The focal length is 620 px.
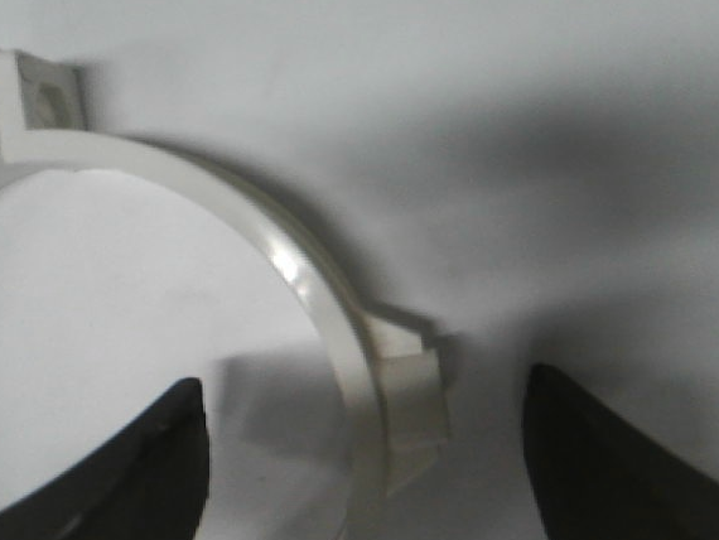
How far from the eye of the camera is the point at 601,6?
119 mm

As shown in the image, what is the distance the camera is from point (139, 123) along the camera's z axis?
129mm

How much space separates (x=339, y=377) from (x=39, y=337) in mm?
70

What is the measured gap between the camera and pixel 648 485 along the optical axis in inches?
3.00

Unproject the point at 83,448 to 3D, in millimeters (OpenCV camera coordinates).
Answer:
(-60, 39, 137)

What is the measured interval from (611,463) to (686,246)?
0.189ft

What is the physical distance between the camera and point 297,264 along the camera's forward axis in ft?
0.36

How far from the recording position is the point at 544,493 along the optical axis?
0.11 meters

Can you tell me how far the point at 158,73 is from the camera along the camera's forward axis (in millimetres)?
127

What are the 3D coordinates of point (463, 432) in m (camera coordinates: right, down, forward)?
(0.021, 0.033, 0.129)

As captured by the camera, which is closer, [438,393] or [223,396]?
[438,393]

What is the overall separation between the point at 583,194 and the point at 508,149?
17 millimetres

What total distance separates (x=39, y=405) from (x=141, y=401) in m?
0.02

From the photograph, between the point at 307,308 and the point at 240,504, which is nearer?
the point at 307,308

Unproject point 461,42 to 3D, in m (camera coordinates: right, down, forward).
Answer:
(0.020, -0.045, 0.122)

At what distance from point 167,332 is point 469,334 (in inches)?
2.50

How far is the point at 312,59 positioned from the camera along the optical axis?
0.12 meters

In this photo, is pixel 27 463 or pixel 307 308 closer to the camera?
pixel 307 308

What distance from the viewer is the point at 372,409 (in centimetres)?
11.1

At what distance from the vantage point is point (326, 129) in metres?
0.13

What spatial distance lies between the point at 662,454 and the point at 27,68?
12.2cm
